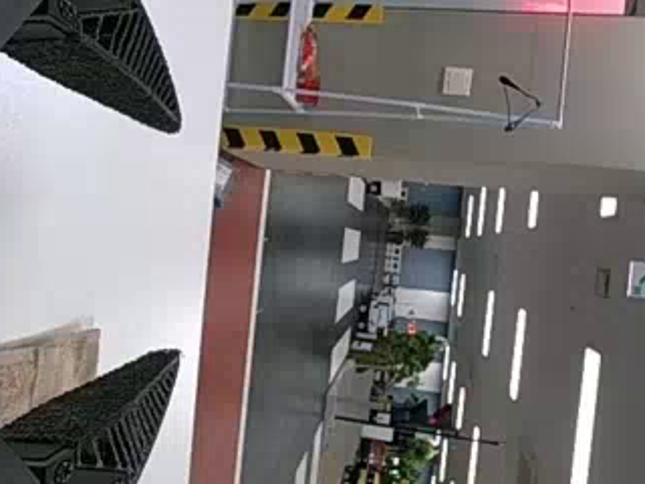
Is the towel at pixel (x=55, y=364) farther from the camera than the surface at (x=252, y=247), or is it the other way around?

surface at (x=252, y=247)

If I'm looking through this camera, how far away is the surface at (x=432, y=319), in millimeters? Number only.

12909

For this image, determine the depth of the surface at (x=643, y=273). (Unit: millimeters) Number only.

2600

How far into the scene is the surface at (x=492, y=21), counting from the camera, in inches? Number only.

75.8

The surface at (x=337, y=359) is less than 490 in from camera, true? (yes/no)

yes

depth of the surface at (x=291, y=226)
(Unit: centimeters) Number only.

383.7

